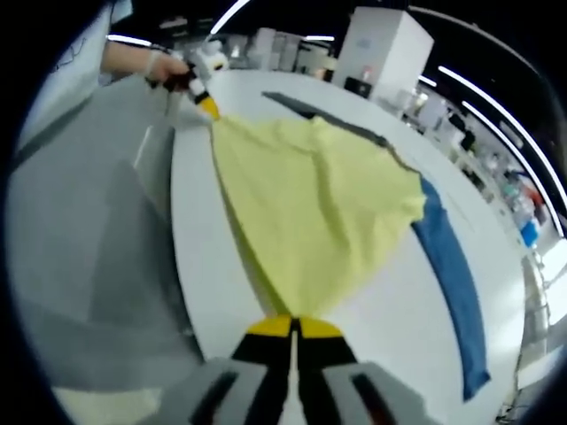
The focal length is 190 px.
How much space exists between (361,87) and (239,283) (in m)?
2.869

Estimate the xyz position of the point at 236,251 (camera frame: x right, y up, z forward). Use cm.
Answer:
(-4.9, -2.1, 15.8)

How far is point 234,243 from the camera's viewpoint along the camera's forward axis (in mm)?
163

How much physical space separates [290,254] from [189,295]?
0.313 feet

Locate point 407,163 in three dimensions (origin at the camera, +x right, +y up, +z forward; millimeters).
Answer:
(300, 170, 394)

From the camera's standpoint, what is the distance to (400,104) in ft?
5.897

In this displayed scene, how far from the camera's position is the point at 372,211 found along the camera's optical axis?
0.219m

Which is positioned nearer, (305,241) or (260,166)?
(305,241)

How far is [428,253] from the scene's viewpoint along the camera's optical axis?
21.1cm

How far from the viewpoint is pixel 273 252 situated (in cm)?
16.5

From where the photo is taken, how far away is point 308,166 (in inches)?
10.05

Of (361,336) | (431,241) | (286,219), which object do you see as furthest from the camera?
(431,241)

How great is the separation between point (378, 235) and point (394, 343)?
11.9 centimetres

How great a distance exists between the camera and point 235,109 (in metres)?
0.374

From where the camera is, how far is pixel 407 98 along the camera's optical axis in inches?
65.34

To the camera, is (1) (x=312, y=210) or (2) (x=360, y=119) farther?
(2) (x=360, y=119)

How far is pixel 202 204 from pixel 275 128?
226mm
